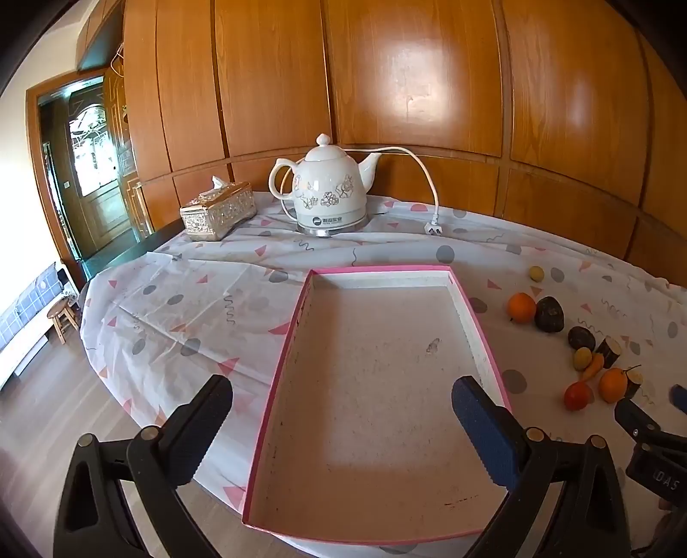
The distance from the camera to the surface at (505, 375) is 22.1 cm.
The difference in camera distance, the surface at (421, 135) minus the surface at (439, 507), is 32.7 cm.
From where the picture was taken, the surface at (231, 238) is about 54.9 cm away.
The camera is separated from the surface at (382, 100) by 44.5 cm.
